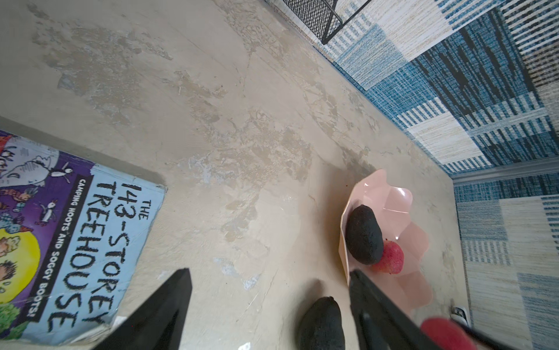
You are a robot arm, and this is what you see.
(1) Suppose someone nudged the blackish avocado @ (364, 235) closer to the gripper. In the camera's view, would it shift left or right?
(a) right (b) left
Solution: (b)
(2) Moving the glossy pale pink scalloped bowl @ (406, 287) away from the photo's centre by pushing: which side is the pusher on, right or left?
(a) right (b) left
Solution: (b)
